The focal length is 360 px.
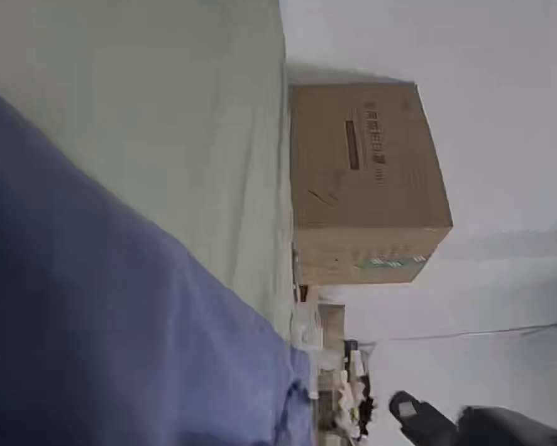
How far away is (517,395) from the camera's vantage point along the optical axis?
281.1 centimetres

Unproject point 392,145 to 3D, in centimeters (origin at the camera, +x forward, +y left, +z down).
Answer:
(111.6, -37.1, -25.5)

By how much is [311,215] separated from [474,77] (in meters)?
0.89

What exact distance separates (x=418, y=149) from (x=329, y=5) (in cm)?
53.8

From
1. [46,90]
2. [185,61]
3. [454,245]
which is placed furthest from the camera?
[454,245]

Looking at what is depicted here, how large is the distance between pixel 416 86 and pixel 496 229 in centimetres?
163.1

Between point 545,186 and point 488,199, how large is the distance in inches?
15.53

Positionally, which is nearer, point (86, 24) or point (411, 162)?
point (86, 24)

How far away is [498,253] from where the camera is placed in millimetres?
2392

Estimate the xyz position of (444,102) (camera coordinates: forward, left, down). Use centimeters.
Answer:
(133.4, -68.5, -50.7)

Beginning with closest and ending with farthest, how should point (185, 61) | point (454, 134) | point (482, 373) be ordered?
point (185, 61)
point (454, 134)
point (482, 373)

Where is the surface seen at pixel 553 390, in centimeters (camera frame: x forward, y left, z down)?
(273.3, -290.0, 167.9)

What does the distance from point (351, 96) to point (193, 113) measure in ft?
3.66

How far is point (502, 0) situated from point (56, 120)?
1.32 metres

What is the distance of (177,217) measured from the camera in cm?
19.7

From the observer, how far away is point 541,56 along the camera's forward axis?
1.04m

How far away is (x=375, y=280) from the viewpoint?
4.610 ft

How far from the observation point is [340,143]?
3.727 feet

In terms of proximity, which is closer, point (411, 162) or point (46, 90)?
point (46, 90)

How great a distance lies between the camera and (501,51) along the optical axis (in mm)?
1067

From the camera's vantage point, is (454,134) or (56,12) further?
(454,134)

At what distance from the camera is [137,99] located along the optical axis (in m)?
0.15

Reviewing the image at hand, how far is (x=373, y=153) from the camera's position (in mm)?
1106
